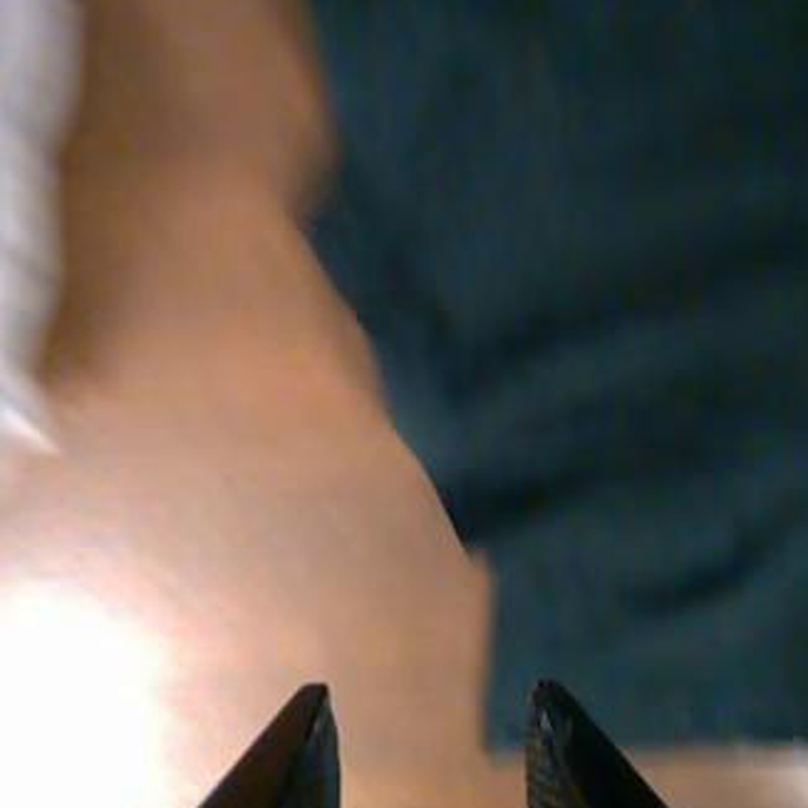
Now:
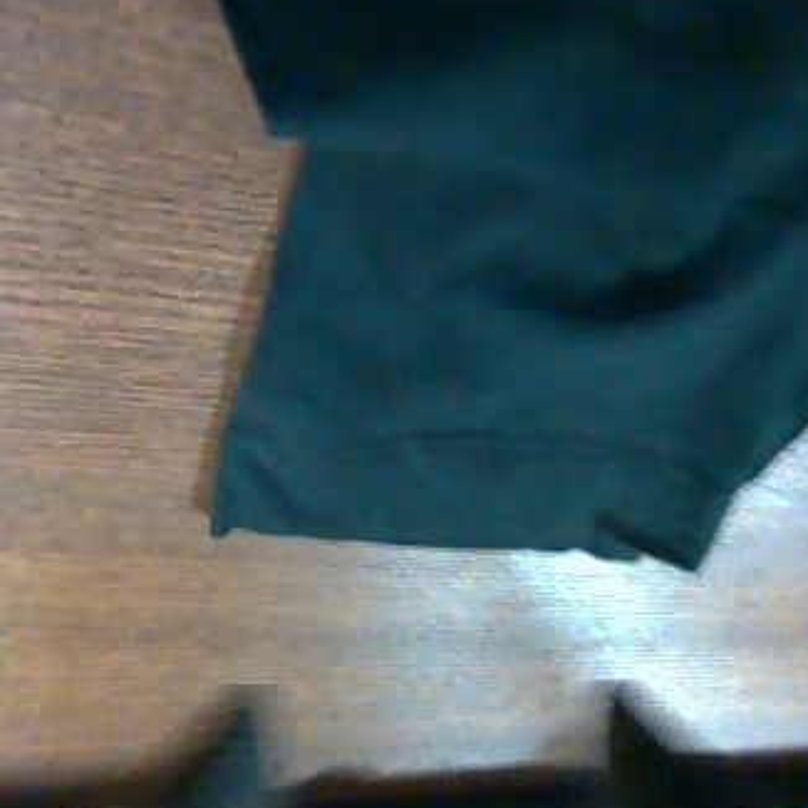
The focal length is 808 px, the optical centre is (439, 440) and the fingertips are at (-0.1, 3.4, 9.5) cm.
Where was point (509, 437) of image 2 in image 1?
[654, 677]
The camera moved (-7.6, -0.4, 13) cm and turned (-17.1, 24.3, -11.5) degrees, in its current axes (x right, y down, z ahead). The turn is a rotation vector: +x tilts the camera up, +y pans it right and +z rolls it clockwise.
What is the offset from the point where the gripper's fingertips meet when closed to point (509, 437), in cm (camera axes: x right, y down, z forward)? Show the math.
In image 1: (654, 677)
Lens distortion: small
Corrected for the turn = (654, 677) rotated by (17.1, -24.3, 11.5) degrees = (278, 428)
Disparity in x = 278 - 509 = -231 px
Pixels from centre = 278 - 439 = -161 px
Depth = (focal length * move right - pixels from centre * move ahead) / disparity = (808 * (-7.6) - (-161) * 13) / (-231) = (-6140.8 - (-2093)) / (-231) = -4047.8 / (-231) = 17.5 cm
Right of the camera = (x - centre x) * depth / focal length = (509 - 439) * 17.5 / 808 = 1.5 cm
Down from the camera = (y - centre y) * depth / focal length = (437 - 440) * 17.5 / 808 = -0.1 cm
From the fingertips = (right, down, depth) - fingertips = (1.5, -0.1, 17.5) - (-0.1, 3.4, 9.5) = (1.6, -3.5, 8.0) cm
Between the fingers? no
